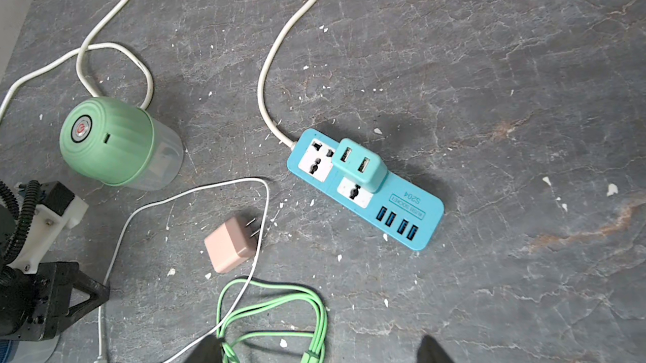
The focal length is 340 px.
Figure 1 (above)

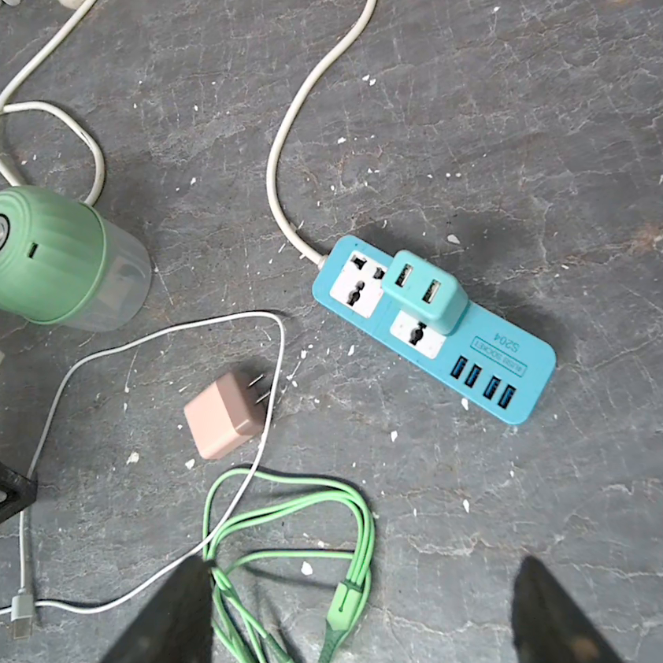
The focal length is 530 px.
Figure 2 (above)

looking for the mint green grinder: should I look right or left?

Left.

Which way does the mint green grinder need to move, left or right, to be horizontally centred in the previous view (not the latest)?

Right.

